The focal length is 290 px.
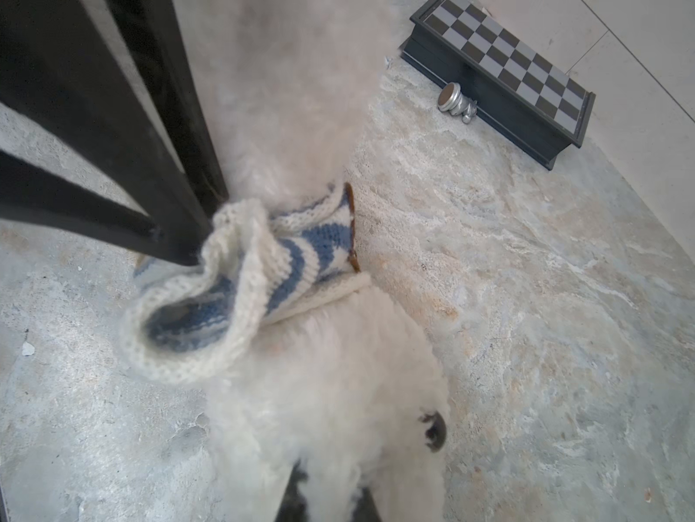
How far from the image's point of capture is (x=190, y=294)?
0.072 metres

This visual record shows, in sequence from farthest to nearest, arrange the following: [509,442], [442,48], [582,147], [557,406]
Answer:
[582,147] → [442,48] → [557,406] → [509,442]

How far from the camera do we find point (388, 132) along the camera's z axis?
34.6 centimetres

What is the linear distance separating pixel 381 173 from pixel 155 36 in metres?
0.269

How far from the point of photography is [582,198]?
414 mm

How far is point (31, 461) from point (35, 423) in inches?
0.75

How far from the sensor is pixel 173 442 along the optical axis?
16.9 centimetres

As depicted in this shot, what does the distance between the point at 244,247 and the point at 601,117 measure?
611 mm

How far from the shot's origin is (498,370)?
0.269 meters

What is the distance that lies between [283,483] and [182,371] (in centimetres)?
3.8

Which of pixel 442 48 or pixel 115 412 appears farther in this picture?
pixel 442 48

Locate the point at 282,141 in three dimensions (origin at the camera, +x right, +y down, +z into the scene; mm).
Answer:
(-20, -33, 88)

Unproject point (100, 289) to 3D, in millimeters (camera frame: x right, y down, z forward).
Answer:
(-173, 18, 188)

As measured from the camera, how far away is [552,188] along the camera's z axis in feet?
1.317

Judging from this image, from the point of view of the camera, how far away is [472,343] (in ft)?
0.889

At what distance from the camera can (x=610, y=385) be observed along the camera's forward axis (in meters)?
0.305

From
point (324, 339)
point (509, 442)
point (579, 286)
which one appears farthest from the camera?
point (579, 286)

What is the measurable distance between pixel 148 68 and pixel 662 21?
0.612 m

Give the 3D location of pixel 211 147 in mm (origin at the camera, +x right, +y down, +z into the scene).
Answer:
(-39, -30, 81)

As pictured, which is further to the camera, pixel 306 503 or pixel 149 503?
pixel 149 503

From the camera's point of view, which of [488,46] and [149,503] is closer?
[149,503]

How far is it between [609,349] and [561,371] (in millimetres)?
74

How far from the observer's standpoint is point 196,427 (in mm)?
176
